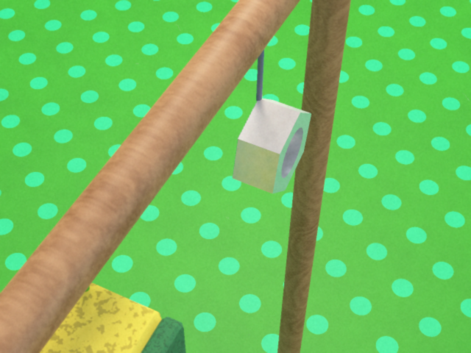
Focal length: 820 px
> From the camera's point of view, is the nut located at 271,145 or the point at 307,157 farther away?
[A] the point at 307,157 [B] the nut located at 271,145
[A]
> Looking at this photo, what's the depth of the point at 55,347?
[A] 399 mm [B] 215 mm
[B]
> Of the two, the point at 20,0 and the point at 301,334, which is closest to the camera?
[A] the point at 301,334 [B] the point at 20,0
[A]
